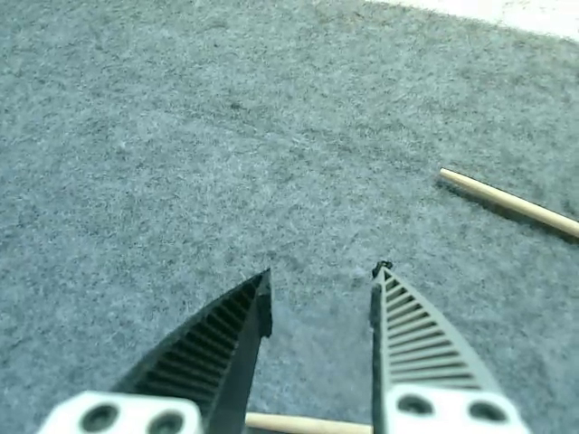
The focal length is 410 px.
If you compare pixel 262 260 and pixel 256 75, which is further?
pixel 256 75

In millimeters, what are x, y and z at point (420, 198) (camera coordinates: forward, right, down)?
(184, 59, -8)

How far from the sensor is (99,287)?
0.181 meters

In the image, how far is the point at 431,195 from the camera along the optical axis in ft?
0.603

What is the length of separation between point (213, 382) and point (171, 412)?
0.049 ft

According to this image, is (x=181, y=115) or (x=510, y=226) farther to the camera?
(x=181, y=115)

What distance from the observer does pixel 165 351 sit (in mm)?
91

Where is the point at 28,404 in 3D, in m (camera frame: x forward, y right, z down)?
(0.162, -0.104, 0.075)

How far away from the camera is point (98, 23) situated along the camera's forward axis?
255 millimetres

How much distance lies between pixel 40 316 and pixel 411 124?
0.191 m

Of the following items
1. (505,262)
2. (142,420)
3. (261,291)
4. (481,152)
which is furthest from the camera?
(481,152)

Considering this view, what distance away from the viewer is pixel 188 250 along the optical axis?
0.604 feet

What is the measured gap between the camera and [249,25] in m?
0.242

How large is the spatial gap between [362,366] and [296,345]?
0.087 ft

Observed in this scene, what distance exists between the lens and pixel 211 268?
18.0 centimetres

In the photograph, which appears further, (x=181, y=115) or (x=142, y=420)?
(x=181, y=115)

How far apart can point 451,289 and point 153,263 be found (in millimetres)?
128

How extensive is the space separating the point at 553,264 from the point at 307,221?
0.334 feet

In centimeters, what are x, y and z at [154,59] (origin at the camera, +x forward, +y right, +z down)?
(23.7, -7.8, -9.1)

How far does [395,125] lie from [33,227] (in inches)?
7.21

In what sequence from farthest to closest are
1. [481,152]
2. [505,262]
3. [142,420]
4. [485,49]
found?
[485,49] > [481,152] > [505,262] > [142,420]

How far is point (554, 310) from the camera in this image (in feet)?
0.520

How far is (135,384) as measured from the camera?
0.081 m
